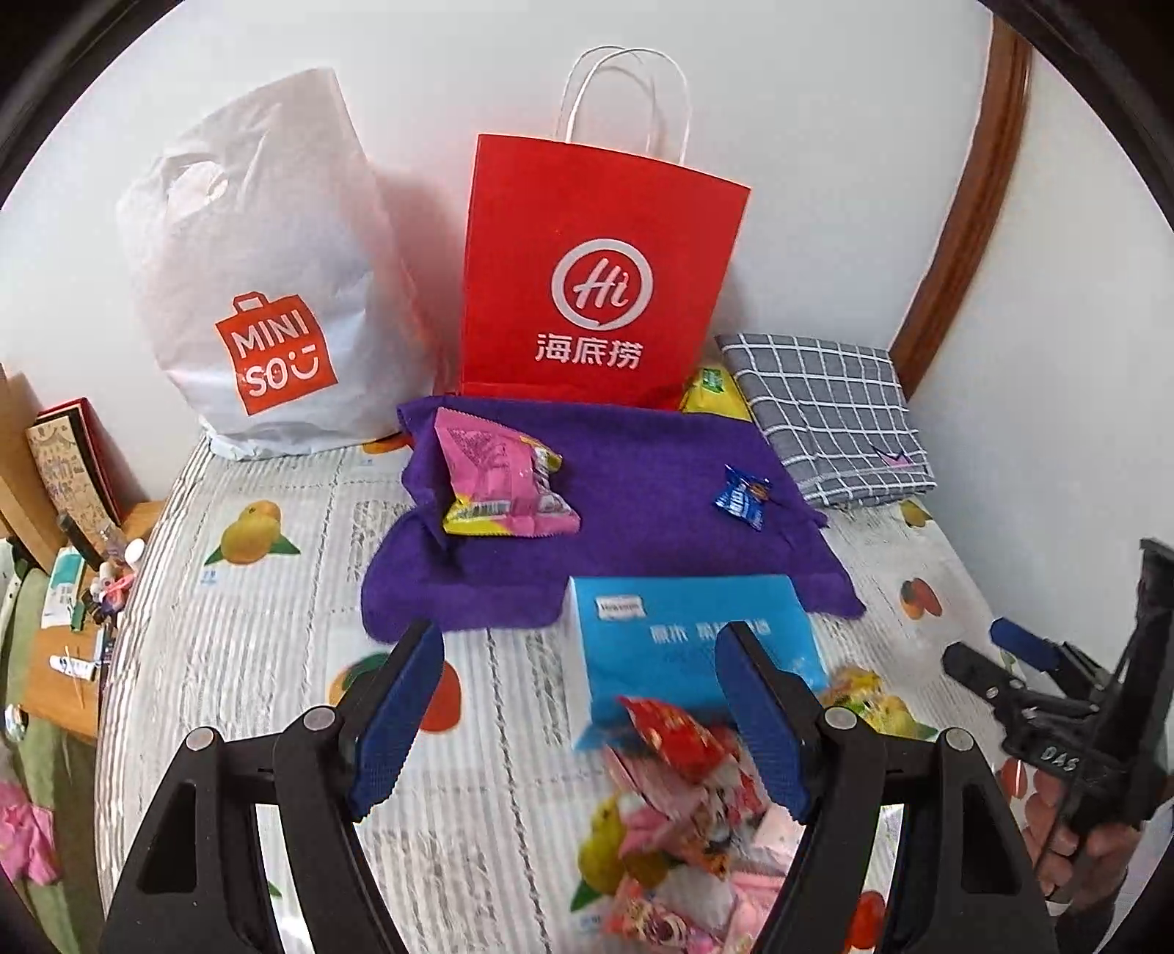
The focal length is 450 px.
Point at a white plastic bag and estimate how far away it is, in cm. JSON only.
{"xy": [258, 240], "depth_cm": 19.8}
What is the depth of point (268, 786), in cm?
5.6
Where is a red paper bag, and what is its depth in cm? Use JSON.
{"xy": [596, 256], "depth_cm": 31.9}
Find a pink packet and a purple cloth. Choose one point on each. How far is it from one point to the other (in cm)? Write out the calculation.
Pink packet: pixel (499, 472), depth ≈ 30.7 cm
Purple cloth: pixel (642, 478), depth ≈ 40.9 cm
Offset in the image plane ≈ 11.3 cm
Depth offset = 40.9 - 30.7 = 10.2 cm
Straight-line distance = √(offset in the image plane² + depth offset²) = √(11.3² + 10.2²) = 15.2 cm
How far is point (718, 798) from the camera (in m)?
0.190
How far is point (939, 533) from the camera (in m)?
0.464
